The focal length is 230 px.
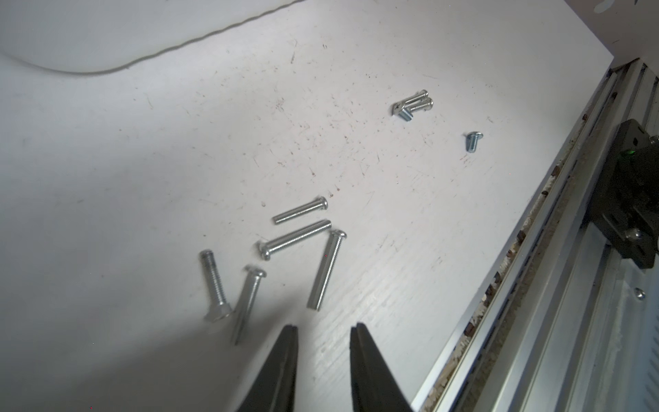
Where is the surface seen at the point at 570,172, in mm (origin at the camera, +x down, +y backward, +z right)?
(-30, -257, 273)

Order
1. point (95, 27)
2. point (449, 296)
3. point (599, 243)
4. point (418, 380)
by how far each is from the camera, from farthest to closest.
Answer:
point (599, 243), point (449, 296), point (418, 380), point (95, 27)

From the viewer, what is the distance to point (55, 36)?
10.0 centimetres

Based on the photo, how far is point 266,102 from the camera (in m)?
0.156

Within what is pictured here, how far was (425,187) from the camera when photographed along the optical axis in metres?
0.176

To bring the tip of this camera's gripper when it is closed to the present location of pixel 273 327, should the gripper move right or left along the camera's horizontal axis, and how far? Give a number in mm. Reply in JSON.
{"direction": "left", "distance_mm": 27}

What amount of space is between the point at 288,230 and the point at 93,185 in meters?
0.098

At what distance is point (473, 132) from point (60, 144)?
288 mm

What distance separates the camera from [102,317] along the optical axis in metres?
0.100

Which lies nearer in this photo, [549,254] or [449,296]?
[449,296]

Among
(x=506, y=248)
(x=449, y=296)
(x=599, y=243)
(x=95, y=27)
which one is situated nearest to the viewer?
(x=95, y=27)

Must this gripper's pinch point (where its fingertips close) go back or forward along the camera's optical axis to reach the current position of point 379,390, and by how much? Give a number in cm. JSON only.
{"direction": "back", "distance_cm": 3.3}

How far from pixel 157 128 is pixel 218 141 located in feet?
0.105

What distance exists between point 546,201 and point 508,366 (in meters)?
0.166

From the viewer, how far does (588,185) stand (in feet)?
0.790

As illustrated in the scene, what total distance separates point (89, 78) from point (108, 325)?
12.2 cm

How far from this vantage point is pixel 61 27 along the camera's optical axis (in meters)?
0.098

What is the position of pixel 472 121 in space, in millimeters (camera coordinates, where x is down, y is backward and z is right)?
(-71, -218, 139)

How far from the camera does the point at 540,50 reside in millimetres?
303

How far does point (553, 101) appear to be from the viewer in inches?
10.81

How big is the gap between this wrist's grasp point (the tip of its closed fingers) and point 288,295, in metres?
0.036

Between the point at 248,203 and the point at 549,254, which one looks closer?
the point at 248,203

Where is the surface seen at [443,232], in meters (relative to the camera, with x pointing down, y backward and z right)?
(0.021, -0.169, 0.086)

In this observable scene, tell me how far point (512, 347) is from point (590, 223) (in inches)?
6.41

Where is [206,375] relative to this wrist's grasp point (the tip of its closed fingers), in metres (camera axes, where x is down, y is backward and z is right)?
(0.024, -0.009, -0.054)

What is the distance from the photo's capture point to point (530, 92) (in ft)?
0.868

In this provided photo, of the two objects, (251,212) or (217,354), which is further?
(251,212)
